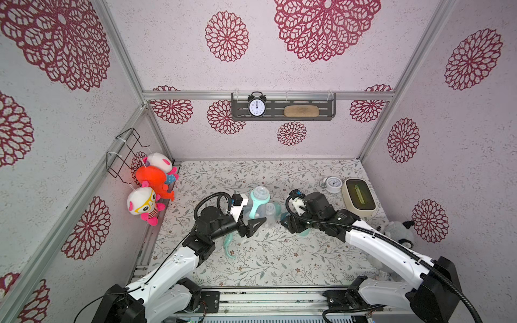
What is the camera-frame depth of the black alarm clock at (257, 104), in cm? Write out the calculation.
Actual size: about 12.4 cm
Edge pixels: (257, 90), (257, 117)
Apparent size = 117 - 90 = 27 px
Focal length: about 200 px
Depth = focal length * actual size / apparent size = 200 * 12.4 / 27 = 91.9 cm
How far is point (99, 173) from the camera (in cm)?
67.6
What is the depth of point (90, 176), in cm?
67.2
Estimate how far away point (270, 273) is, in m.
0.826
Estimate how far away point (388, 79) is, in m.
0.915
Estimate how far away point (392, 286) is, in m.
0.551
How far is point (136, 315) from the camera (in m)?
0.394
